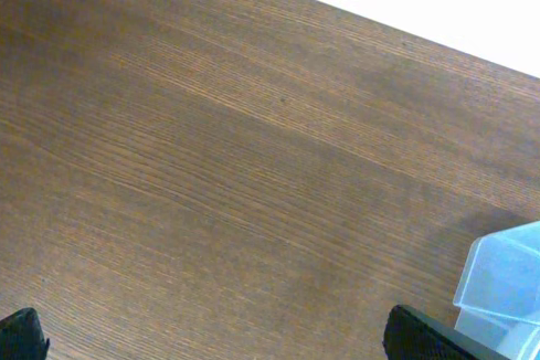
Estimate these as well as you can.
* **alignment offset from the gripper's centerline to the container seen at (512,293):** 25.3 cm to the right, then 13.5 cm down
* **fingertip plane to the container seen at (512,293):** 16.9 cm
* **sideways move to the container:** 25.3 cm to the right
